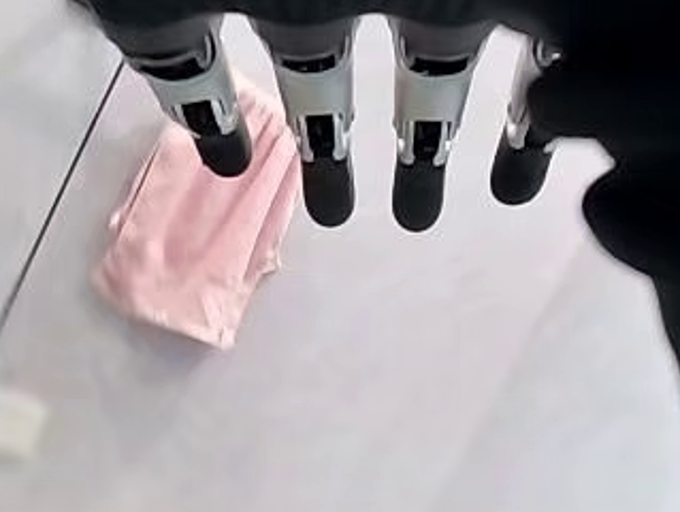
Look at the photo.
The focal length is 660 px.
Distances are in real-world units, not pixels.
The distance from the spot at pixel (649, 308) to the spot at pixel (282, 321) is 23.4 inches.
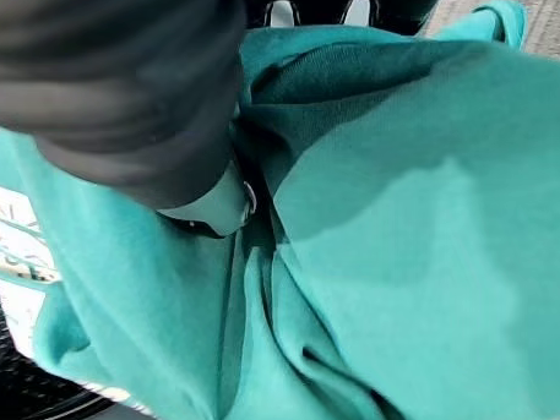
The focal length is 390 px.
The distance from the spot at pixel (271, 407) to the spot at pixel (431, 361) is 1.4 inches.
